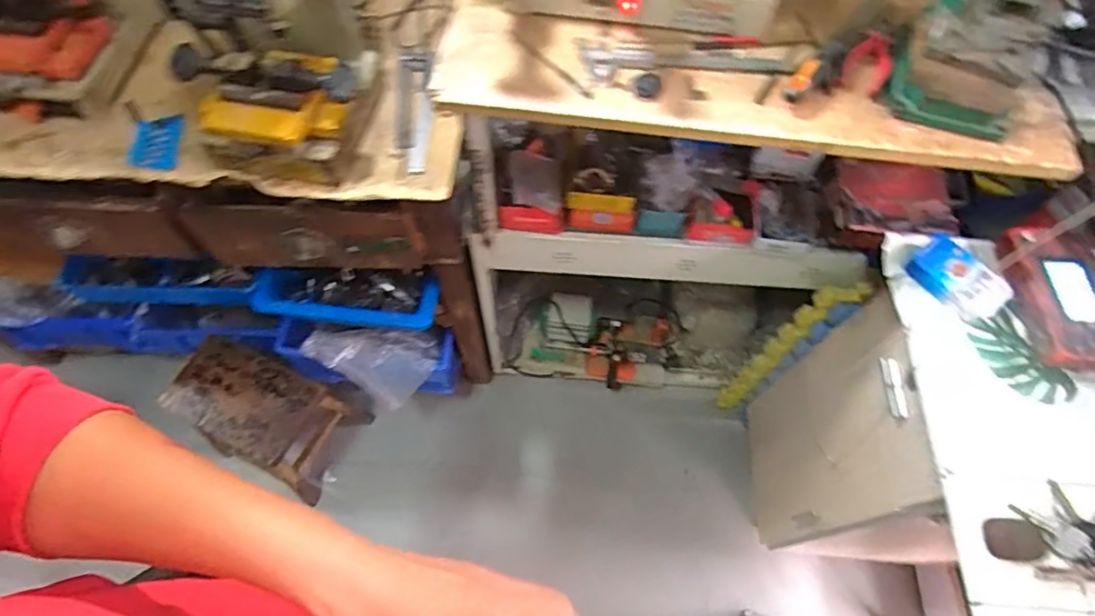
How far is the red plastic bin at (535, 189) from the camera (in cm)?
87.7
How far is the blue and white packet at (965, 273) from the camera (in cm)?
66.9
